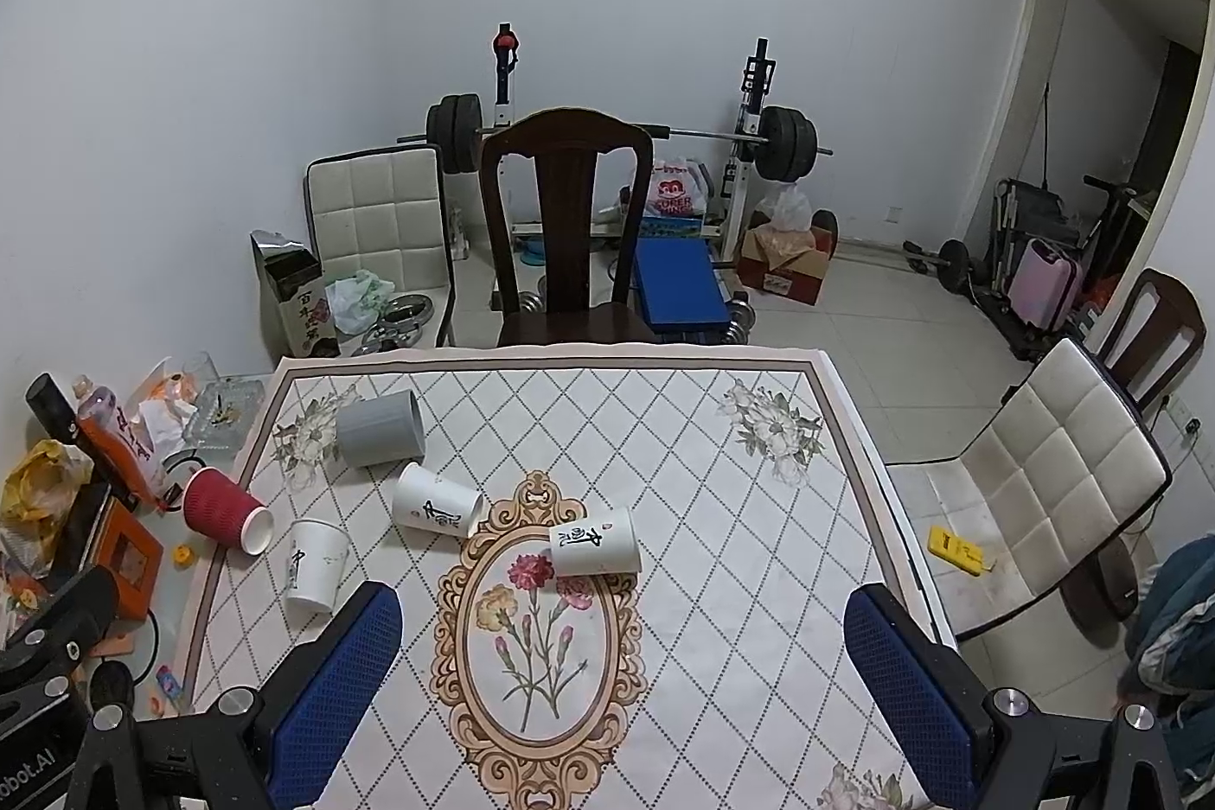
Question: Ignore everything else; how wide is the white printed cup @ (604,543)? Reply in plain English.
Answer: For the white printed cup @ (604,543), the width is 5.7 cm.

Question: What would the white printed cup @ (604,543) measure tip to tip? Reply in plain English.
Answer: In real life, the white printed cup @ (604,543) is about 8.8 cm long.

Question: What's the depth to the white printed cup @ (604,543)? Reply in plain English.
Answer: The camera sees the white printed cup @ (604,543) at a depth of 51.7 cm.

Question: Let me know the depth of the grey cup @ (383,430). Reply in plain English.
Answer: The depth of the grey cup @ (383,430) is 58.5 cm.

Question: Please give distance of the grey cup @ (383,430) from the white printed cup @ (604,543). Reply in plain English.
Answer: The grey cup @ (383,430) and the white printed cup @ (604,543) are 29.5 cm apart.

